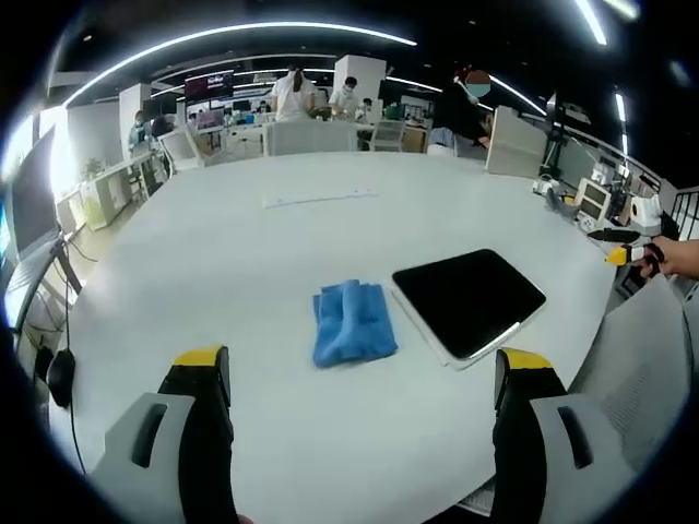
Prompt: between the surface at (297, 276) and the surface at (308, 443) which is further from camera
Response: surface at (297, 276)

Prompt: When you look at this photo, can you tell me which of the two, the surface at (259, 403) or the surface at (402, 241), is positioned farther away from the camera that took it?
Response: surface at (402, 241)

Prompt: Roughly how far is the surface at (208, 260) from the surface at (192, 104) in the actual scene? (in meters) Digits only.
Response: 3.155

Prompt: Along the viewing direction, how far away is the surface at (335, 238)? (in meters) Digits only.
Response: 0.430

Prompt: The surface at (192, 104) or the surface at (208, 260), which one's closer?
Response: surface at (208, 260)

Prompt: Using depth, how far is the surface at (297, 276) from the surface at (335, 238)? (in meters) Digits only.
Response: 0.122

